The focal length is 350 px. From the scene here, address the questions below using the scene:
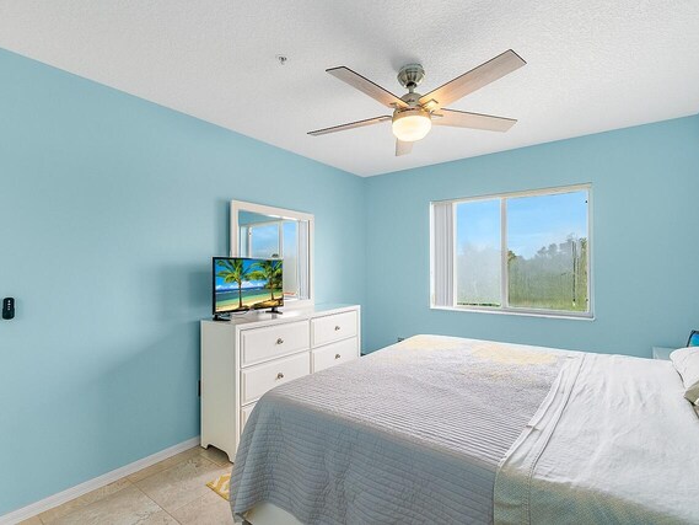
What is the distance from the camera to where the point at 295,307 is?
360 cm

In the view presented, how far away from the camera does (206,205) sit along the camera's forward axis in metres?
2.83

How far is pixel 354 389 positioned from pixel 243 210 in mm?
1952

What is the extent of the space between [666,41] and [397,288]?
3.12 m

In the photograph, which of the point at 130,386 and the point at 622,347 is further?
the point at 622,347

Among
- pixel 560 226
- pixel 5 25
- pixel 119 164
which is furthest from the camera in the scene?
pixel 560 226

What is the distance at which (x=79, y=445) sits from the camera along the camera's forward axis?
2.08 metres

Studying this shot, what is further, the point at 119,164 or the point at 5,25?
the point at 119,164

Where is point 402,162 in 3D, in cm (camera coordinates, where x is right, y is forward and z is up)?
(60, 413, 115)

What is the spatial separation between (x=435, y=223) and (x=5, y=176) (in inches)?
150

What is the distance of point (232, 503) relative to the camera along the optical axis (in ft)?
5.26

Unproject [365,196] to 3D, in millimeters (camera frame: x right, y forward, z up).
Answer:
(204, 4760, 889)

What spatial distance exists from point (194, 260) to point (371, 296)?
249 centimetres

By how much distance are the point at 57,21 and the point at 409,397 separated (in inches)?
97.1

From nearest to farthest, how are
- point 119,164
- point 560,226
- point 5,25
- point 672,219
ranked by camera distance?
point 5,25 → point 119,164 → point 672,219 → point 560,226

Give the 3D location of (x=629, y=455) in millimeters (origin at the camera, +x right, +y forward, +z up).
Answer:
(861, 1132, -595)

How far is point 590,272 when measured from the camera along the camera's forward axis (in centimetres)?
342

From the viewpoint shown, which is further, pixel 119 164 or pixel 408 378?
pixel 119 164

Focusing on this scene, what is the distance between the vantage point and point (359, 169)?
4349 mm

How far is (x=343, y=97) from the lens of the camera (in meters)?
2.47

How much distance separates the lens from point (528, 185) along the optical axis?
364cm

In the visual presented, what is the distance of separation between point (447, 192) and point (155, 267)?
10.2 feet

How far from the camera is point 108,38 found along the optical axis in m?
1.79
